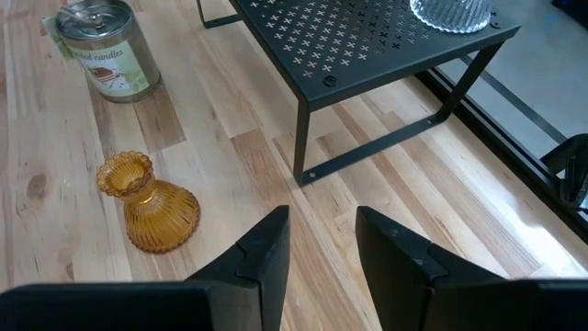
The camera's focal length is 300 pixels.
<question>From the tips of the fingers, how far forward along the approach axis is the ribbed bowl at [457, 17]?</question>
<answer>181 millimeters</answer>
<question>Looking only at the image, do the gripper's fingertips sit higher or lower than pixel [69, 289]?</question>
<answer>Higher</answer>
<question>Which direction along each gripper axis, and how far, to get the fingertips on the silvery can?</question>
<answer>Left by 216 millimeters, up by 80 millimeters and forward by 233 millimeters</answer>
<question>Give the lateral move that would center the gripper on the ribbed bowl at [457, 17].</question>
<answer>Right by 121 millimeters</answer>
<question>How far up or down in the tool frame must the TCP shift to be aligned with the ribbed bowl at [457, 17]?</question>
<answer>Up by 86 millimeters</answer>
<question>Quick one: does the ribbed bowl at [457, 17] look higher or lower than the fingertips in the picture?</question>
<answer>Higher</answer>
